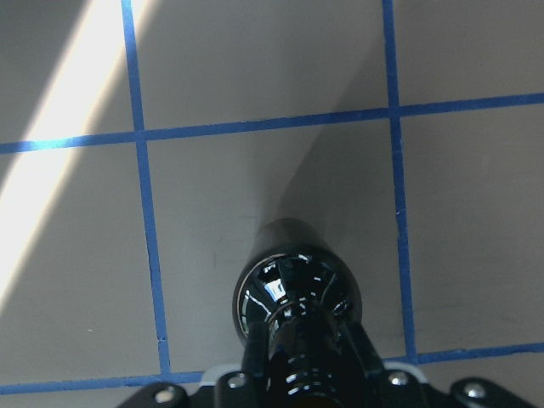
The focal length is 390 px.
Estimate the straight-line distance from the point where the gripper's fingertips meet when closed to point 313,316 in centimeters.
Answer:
2.6

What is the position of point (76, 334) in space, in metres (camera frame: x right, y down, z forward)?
(-0.197, 0.130, 0.388)

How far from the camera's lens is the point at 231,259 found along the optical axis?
38.0 centimetres

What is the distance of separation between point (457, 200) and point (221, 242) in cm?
22.9

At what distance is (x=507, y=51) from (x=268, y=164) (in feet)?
0.803

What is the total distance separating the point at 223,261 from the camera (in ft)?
1.248

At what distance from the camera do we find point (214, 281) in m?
0.382

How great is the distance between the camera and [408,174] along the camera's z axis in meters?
0.372

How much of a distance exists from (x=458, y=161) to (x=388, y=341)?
186 mm

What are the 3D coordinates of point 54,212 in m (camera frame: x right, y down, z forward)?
(-0.213, 0.009, 0.379)

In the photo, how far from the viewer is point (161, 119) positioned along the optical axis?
0.372m

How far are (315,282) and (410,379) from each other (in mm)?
107

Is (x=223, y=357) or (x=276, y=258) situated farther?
(x=223, y=357)

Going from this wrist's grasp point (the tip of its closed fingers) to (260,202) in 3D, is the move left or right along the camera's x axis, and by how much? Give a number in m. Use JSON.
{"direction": "left", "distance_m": 0.026}

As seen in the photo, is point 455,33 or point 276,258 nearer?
point 276,258

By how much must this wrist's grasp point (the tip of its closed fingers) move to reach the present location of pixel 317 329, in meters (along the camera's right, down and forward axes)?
(0.006, -0.003, 0.012)

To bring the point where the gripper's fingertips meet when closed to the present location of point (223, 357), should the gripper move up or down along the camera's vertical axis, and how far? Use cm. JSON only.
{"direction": "down", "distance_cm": 9.4}

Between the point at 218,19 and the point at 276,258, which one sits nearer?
the point at 276,258

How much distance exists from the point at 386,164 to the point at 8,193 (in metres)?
0.364

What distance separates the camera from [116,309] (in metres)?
0.385

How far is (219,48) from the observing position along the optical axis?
1.200 feet

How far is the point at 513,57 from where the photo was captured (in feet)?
1.190

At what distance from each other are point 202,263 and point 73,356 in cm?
16.0

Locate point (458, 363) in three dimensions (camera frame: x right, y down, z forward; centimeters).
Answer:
(17.9, 15.7, 38.4)

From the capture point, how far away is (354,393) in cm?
13.2
